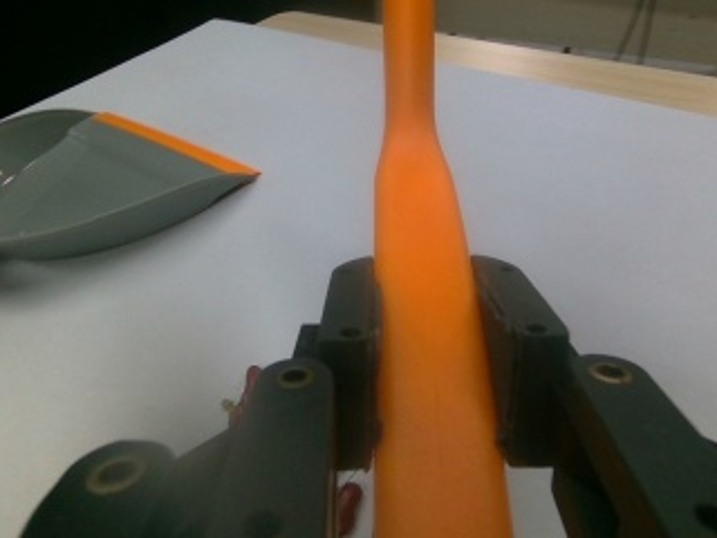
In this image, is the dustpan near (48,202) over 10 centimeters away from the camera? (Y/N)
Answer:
Y
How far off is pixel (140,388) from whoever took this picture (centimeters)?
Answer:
about 20.4 centimeters
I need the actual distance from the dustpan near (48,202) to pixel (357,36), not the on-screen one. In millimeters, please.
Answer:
about 328 millimeters
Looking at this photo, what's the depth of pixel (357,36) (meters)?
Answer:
about 0.492 meters
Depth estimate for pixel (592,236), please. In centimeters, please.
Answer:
about 23.1 centimeters
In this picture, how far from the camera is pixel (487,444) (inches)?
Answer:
about 2.9 inches
